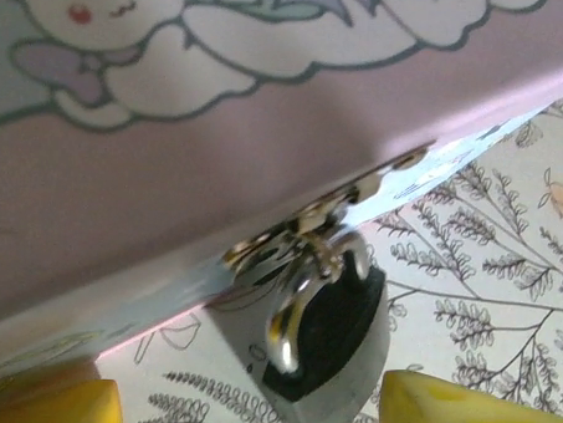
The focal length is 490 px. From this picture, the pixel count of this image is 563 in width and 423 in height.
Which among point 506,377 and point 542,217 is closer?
point 506,377

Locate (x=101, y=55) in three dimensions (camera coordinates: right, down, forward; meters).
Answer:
(-0.016, -0.014, 0.042)

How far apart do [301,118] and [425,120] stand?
1.5cm

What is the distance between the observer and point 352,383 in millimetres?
94

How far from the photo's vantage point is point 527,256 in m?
0.157

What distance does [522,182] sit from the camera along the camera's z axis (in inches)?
6.73

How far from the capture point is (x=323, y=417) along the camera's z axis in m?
0.095

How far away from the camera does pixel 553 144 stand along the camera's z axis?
186 millimetres

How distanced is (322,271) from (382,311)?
0.096 ft

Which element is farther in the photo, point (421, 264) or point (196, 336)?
point (421, 264)

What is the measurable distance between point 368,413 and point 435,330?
0.102 feet

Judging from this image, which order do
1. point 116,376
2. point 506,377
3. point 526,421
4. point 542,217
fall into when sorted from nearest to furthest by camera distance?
point 526,421 < point 116,376 < point 506,377 < point 542,217

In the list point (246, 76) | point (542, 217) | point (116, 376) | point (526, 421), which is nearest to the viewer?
point (246, 76)

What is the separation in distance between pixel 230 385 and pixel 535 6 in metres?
0.088

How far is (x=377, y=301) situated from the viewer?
93 mm

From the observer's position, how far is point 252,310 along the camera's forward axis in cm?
11.5

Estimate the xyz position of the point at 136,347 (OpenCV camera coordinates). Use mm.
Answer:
(-31, 29, 101)

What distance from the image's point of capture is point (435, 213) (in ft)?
0.492

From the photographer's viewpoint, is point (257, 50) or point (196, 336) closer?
point (257, 50)

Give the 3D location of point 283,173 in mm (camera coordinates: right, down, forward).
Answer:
(0, -3, 45)

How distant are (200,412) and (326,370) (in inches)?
1.26

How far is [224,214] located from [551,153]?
0.578 feet

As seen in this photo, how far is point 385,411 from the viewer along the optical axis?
91 mm
